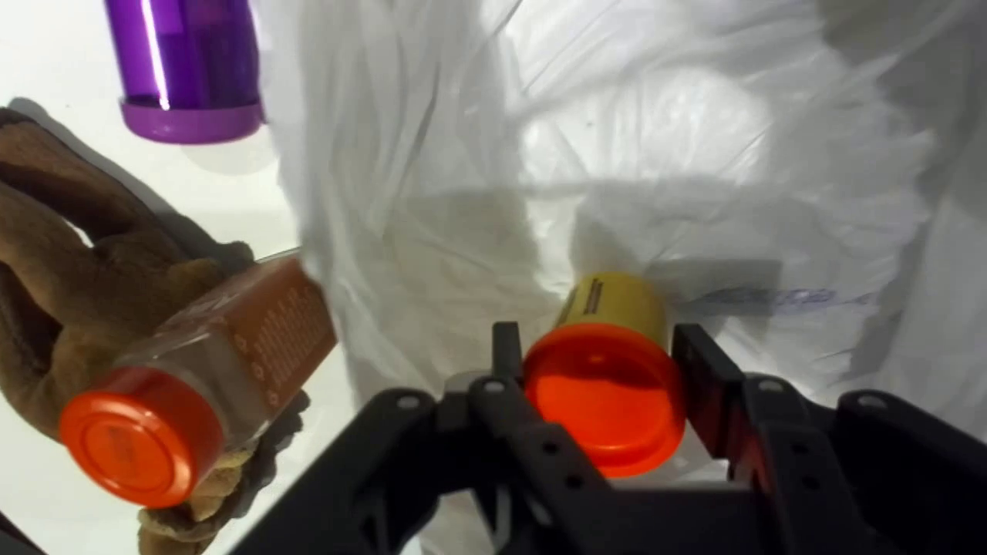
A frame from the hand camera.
is the red-orange lid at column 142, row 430 too wide for a gripper opening of 9 centimeters? Answer yes or no.
No
Given the red-orange lid, is the plastic bag at column 697, row 143 left or right of it in the image?
Right
Toward the red-orange lid, does the plastic bag at column 697, row 143 need to move up or down in the image?
Down
